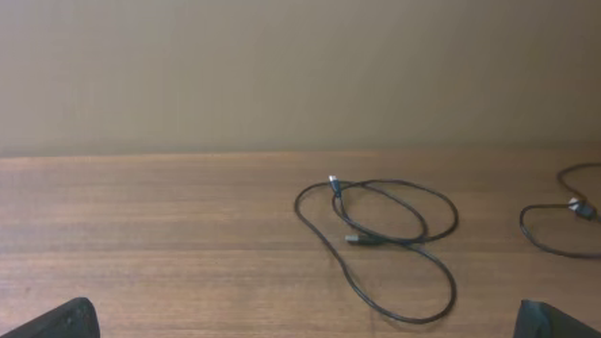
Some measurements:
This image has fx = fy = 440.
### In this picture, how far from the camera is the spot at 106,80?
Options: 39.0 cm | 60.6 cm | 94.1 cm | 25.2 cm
60.6 cm

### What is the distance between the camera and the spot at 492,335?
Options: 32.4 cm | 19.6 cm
32.4 cm

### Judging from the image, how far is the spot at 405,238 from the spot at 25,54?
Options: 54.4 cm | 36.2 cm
54.4 cm

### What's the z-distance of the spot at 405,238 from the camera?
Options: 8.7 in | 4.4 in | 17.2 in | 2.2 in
17.2 in

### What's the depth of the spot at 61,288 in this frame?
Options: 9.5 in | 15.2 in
15.2 in

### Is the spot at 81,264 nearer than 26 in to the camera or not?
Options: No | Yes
Yes

